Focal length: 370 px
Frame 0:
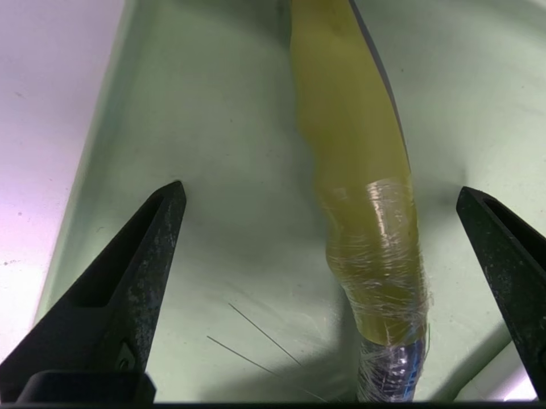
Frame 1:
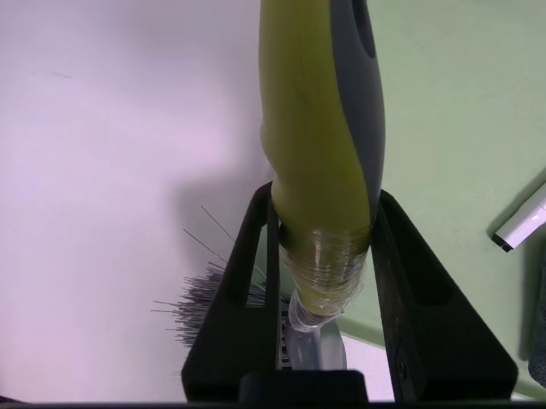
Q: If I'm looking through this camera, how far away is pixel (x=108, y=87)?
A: About 0.230 metres from the camera.
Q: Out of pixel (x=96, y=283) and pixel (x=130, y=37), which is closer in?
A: Pixel (x=130, y=37).
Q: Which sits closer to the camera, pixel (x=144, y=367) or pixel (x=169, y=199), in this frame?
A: The nearer one is pixel (x=169, y=199).
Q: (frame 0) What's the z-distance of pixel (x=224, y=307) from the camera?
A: About 0.143 metres.
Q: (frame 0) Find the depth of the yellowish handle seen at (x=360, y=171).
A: Roughly 0.101 metres from the viewpoint.
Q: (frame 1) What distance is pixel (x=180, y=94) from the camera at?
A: Depth: 0.230 metres.
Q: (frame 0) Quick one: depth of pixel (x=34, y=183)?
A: Roughly 0.134 metres from the viewpoint.
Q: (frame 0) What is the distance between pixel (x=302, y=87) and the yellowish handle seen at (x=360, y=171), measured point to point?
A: approx 0.029 metres
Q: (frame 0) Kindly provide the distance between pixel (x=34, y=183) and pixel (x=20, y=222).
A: Roughly 0.017 metres in a straight line.
